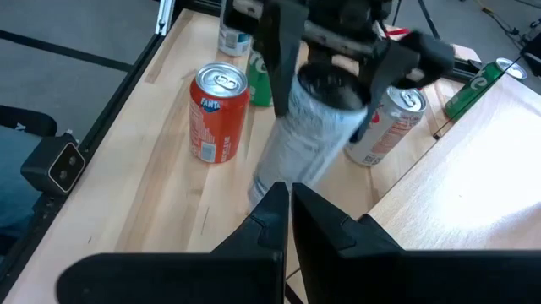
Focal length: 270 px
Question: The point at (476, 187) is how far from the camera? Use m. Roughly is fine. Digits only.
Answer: 0.24

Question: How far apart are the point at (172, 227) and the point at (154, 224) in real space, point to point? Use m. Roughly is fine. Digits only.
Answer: 0.02

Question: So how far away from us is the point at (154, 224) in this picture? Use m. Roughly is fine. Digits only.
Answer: 0.31

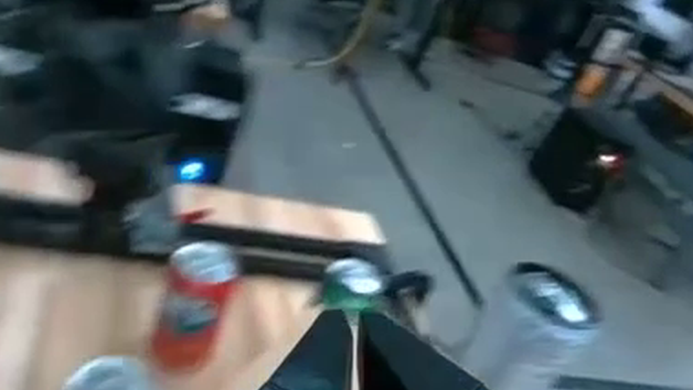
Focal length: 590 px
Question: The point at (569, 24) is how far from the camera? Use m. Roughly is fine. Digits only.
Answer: 5.29

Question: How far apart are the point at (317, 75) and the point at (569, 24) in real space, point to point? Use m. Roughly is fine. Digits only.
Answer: 2.47

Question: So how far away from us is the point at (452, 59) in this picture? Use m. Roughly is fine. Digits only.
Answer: 5.64

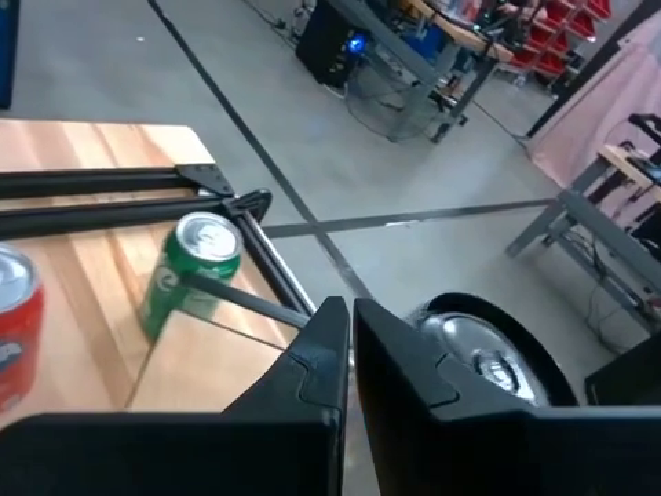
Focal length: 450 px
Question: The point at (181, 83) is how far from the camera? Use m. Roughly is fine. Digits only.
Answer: 2.47

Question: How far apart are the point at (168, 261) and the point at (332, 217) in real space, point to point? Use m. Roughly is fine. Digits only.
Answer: 1.89

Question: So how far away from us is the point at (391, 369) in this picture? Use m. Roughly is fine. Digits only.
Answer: 0.07

